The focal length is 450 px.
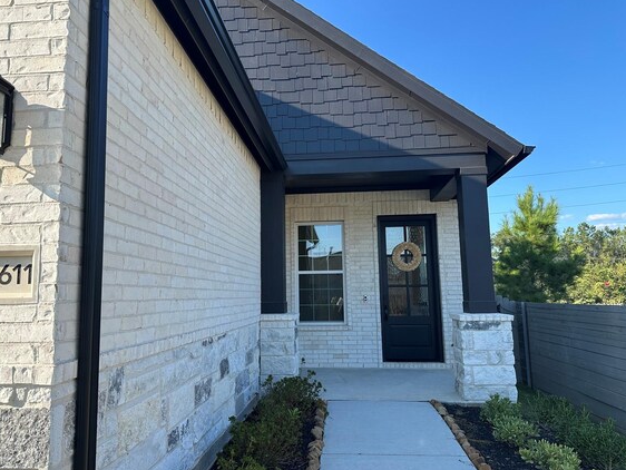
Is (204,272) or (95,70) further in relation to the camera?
(204,272)

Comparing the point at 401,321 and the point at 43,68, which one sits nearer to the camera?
the point at 43,68

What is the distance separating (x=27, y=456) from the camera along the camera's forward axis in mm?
1579

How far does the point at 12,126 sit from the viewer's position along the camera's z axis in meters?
1.69

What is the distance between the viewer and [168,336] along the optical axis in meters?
2.71

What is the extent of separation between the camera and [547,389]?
22.3 feet

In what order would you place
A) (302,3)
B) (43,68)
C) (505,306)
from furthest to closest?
(505,306) → (302,3) → (43,68)

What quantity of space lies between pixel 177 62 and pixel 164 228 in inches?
46.9

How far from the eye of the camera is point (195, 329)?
10.7ft

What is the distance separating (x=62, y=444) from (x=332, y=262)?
615cm

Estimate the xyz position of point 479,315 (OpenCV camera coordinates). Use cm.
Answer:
(198, 96, 543)

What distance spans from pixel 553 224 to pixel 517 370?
4079 mm

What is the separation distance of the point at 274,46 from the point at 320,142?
155 centimetres

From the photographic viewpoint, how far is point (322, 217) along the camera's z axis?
7.61m

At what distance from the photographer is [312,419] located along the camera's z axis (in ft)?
15.3

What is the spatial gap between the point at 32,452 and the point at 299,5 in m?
5.85

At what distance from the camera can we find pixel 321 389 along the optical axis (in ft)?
19.4

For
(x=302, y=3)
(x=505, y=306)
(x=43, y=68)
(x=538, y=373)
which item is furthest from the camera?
(x=505, y=306)

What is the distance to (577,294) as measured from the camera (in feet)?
52.2

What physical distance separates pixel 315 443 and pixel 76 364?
2790mm

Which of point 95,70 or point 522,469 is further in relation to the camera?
point 522,469

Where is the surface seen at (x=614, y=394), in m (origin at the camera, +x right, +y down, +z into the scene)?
(3.35, 1.78, 5.15)

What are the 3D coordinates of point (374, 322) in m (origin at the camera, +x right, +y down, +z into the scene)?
(1.00, 1.42, 7.39)
